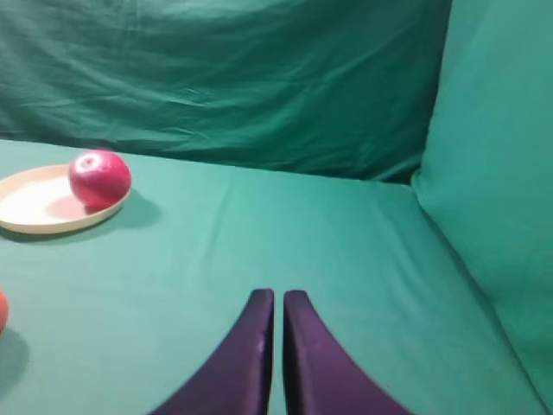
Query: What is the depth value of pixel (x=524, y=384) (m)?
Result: 0.388 m
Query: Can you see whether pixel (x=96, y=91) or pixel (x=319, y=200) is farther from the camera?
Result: pixel (x=96, y=91)
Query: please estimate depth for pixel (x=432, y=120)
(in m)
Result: 0.692 m
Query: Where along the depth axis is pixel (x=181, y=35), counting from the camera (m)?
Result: 0.705 m
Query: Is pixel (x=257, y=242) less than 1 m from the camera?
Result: yes
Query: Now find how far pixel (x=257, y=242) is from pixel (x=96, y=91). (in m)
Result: 0.447 m
